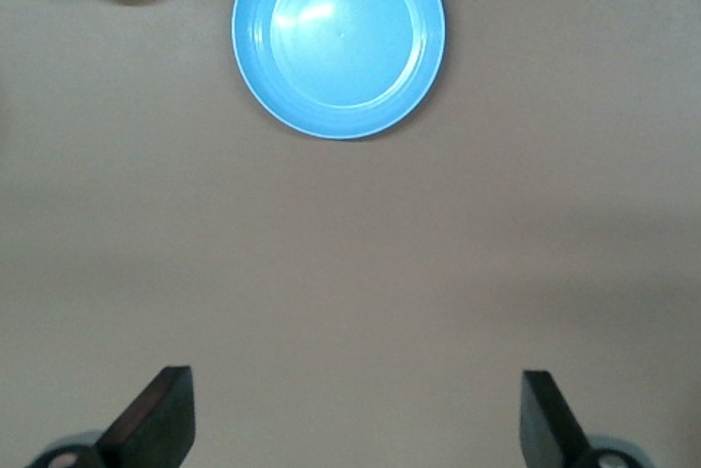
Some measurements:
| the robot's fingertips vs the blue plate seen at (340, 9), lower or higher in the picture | Lower |
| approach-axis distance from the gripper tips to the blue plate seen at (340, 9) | 39 cm |
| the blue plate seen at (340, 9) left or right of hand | Left |
